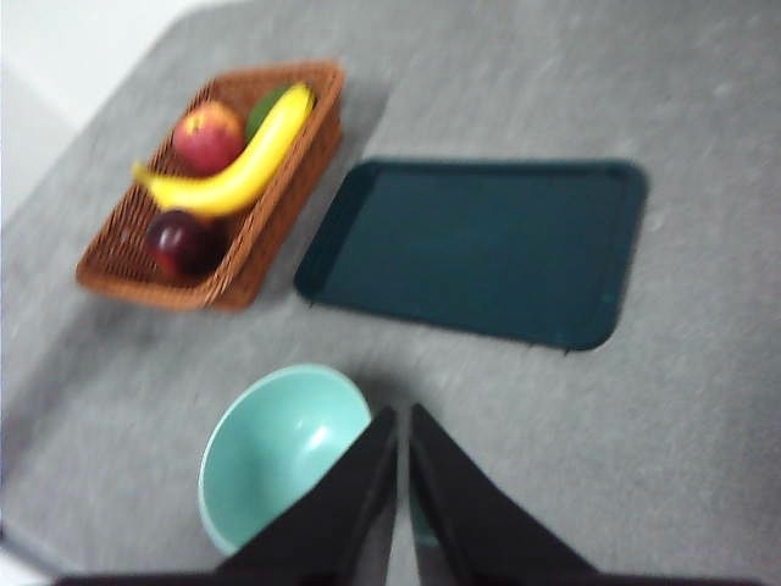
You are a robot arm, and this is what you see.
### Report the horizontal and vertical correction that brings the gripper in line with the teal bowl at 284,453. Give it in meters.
Needs 0.081 meters to the left and 0.173 meters down to point at the teal bowl at 284,453.

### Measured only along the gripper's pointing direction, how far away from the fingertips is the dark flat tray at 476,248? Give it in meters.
About 0.310 meters along the axis.

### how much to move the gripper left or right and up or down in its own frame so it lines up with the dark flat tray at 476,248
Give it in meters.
To line the gripper up with the dark flat tray at 476,248 in its own frame, it should move 0.060 meters to the right and 0.053 meters down.

